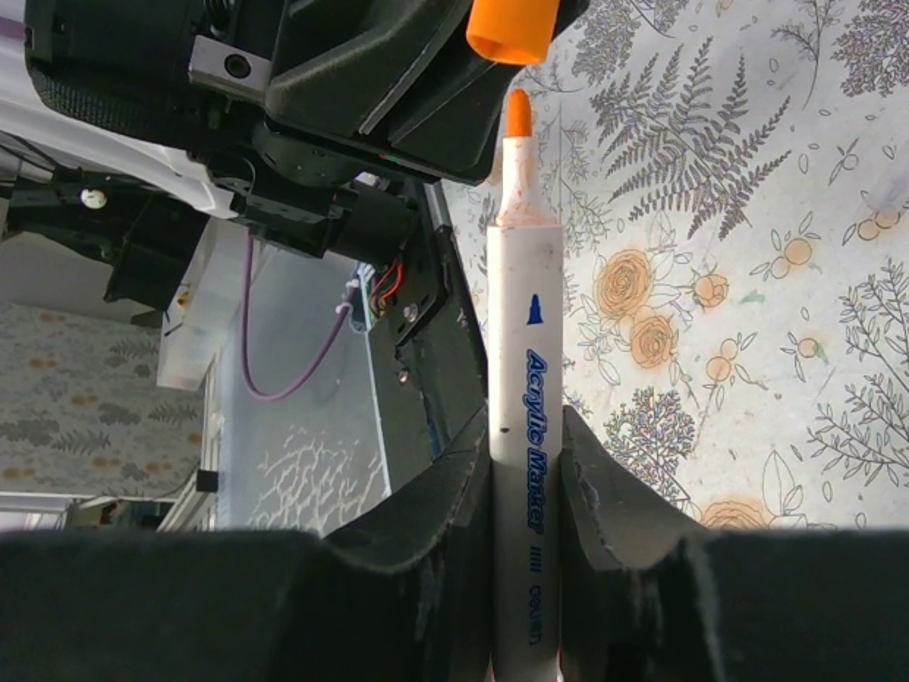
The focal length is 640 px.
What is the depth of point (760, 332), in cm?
27.6
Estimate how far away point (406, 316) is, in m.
0.49
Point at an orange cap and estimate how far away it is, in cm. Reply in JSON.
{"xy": [513, 15], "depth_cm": 9.3}
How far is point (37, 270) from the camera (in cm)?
219.7
